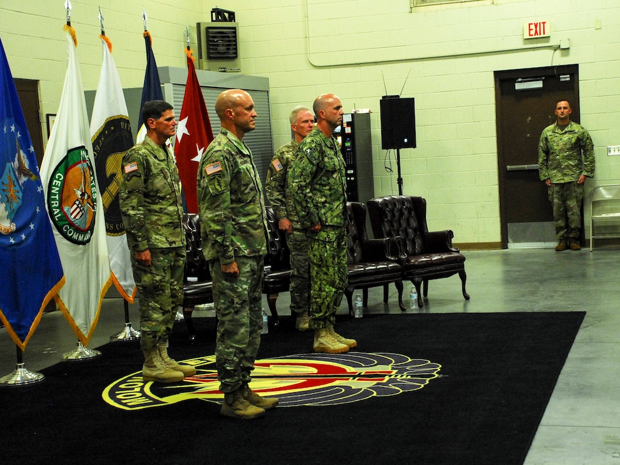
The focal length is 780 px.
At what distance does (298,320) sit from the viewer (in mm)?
6338

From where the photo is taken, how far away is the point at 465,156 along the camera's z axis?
34.8 ft

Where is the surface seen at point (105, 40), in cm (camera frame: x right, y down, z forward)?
(-166, -155, 635)

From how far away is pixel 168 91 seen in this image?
28.3 ft

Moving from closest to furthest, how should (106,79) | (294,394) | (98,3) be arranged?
(294,394) < (106,79) < (98,3)

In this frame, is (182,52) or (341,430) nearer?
(341,430)

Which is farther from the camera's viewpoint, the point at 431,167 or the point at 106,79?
the point at 431,167

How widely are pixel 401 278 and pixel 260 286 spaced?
9.85 feet

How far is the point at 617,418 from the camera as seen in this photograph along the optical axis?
366 centimetres

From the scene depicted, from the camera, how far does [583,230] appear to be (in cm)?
1030

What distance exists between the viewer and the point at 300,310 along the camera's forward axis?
6349 millimetres

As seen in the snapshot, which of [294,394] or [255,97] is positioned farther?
[255,97]

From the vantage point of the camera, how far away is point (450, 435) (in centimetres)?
354

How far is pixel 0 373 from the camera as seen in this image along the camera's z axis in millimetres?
5451

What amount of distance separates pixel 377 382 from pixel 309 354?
3.00ft

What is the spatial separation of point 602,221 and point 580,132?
4.00 feet

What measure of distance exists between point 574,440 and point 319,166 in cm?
248

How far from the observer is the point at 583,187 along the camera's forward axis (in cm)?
1019

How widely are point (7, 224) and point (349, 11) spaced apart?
274 inches

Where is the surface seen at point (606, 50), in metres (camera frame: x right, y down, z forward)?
(3.78, -2.32, 9.92)

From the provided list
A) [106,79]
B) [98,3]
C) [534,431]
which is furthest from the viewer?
[98,3]

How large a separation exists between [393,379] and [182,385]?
1.28m

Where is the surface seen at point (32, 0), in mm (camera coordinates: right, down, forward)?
(-2737, -2287, 7764)
